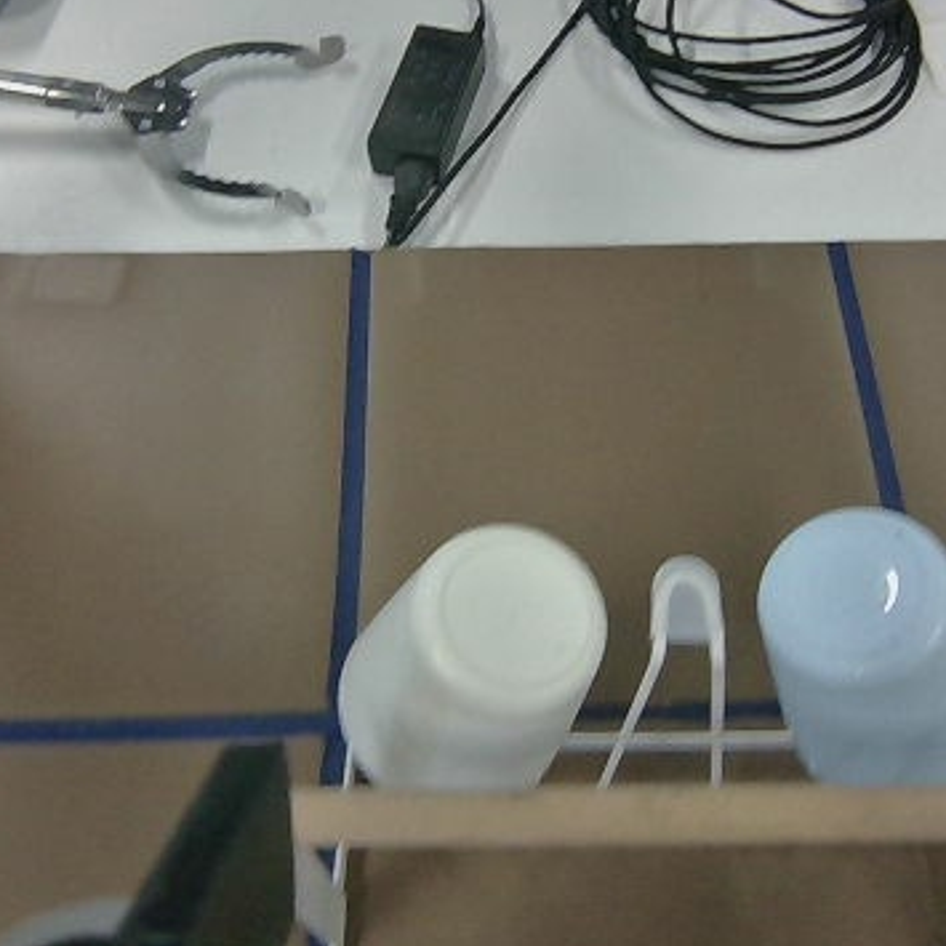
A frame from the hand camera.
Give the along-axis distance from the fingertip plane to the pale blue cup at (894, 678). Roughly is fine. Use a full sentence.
The gripper's remaining advance to be level with the pale blue cup at (894, 678) is 19 cm.

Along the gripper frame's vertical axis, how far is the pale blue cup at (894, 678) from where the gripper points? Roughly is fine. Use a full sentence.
The TCP, moving up or down in the gripper's frame to center on the pale blue cup at (894, 678), needs to go 7 cm down.

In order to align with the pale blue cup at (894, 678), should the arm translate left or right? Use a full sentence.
With the gripper as reference, the pale blue cup at (894, 678) sits to the right.

